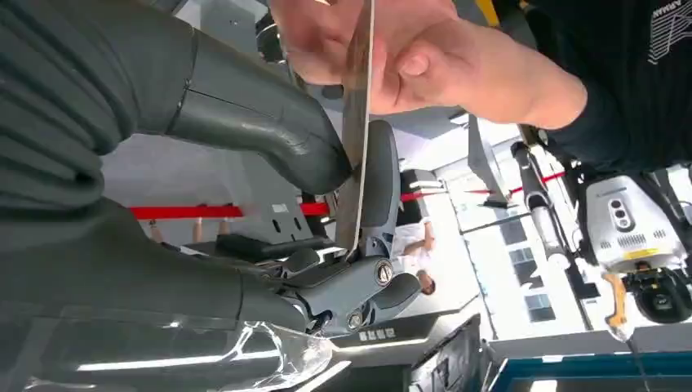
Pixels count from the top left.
Pixel (293, 197) is at a depth of 1.28 m.
Pixel (525, 303) sits 5.16 m from the camera.
Pixel (501, 318) sits 5.36 m from the camera.
In this image, the depth of pixel (389, 351) is roughly 5.31 m.
Pixel (637, 204) is at a depth of 1.37 m.
